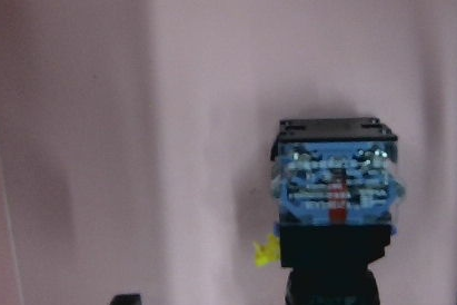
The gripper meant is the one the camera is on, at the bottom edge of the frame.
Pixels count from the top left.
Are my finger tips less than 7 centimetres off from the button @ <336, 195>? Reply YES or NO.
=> YES
